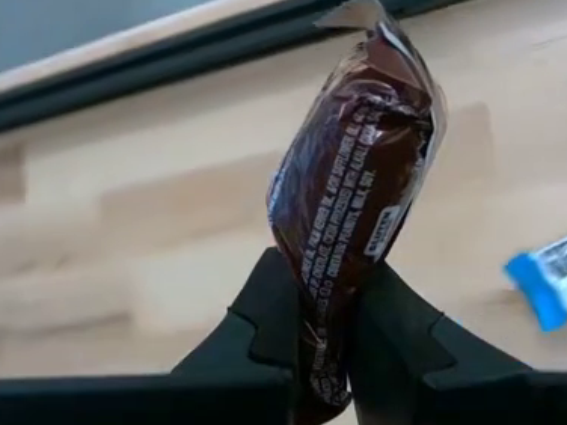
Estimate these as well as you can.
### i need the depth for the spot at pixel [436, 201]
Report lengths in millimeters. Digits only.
236

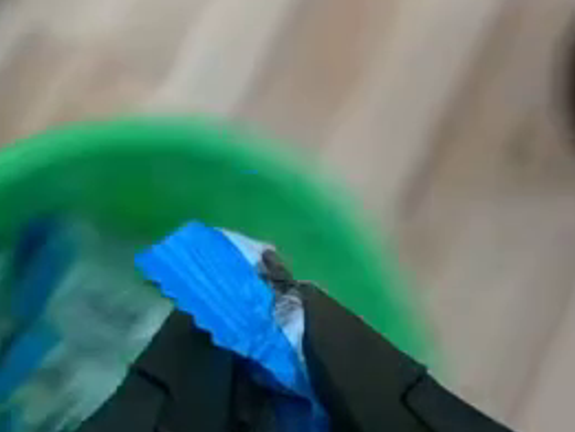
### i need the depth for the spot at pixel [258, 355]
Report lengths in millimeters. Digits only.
82

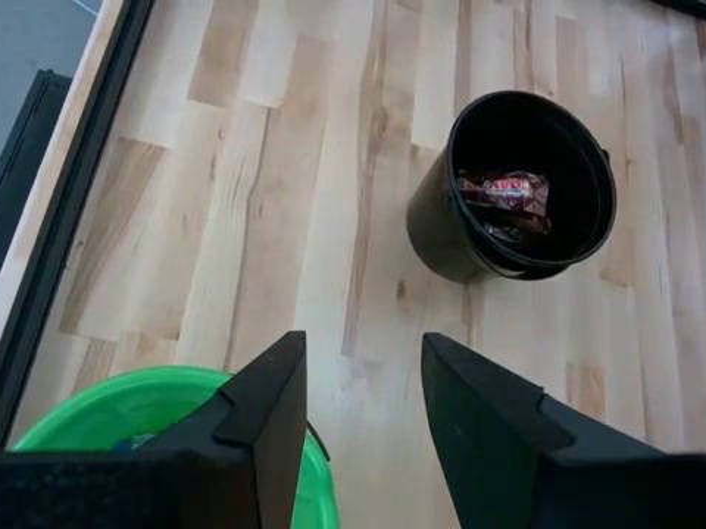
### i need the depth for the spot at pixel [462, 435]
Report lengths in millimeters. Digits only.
83

